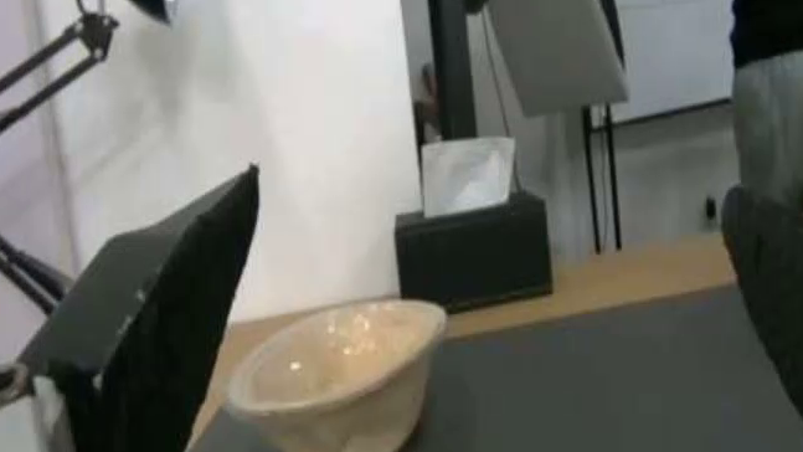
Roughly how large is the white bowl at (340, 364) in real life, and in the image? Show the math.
Physical span ≈ 13.4 cm
Edge pixels: (294, 324), (413, 427)
Apparent span = √((413 − 294)² + (427 − 324)²) = 157 px
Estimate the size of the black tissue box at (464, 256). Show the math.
Physical span ≈ 19.4 cm
Edge pixels: (399, 269), (547, 240)
Apparent span = √((547 − 399)² + (269 − 240)²) = 151 px
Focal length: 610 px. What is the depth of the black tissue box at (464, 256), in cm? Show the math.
Distance from the camera = focal length × physical span / apparent span = 610 × 19.4 / 151 = 78.4 cm
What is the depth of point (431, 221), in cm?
78.8
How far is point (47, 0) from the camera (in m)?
0.91
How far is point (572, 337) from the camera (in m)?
0.63
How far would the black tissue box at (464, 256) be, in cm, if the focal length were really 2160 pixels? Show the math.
Distance from the camera = focal length × physical span / apparent span = 2160 × 19.4 / 151 = 277.5 cm
